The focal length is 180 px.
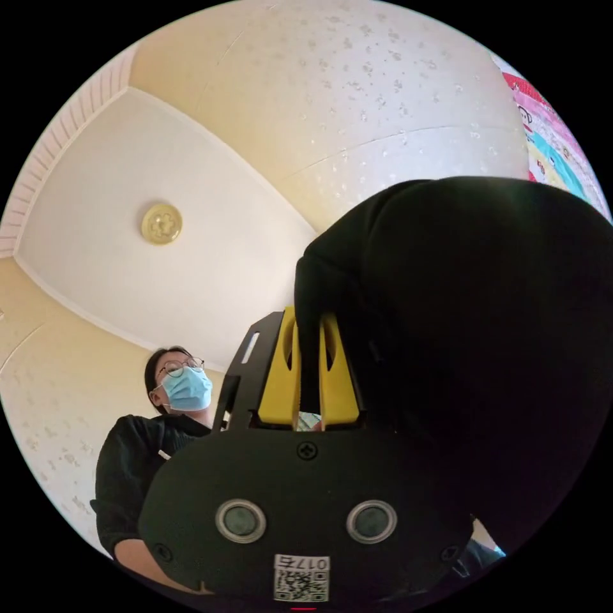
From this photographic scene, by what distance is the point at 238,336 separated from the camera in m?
2.228

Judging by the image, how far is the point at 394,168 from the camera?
1.032 meters

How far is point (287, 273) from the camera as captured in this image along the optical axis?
2466 millimetres

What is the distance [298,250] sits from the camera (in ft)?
8.087

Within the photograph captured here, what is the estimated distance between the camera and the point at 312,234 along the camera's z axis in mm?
2510
